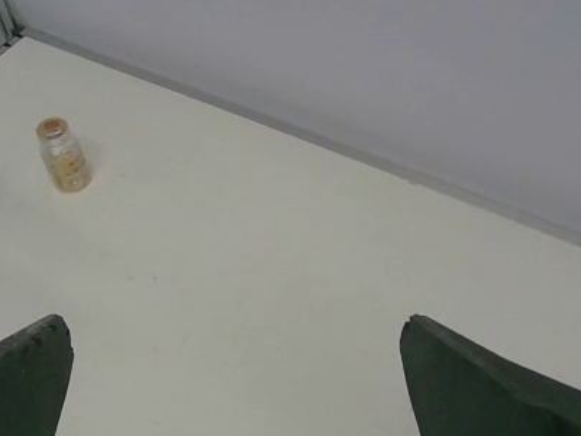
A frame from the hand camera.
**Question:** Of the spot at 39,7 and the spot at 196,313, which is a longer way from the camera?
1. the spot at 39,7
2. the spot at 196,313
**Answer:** 1

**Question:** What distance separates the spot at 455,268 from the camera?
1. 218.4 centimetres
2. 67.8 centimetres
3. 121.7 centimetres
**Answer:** 2

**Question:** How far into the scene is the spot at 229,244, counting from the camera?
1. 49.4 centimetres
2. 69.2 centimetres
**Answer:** 2

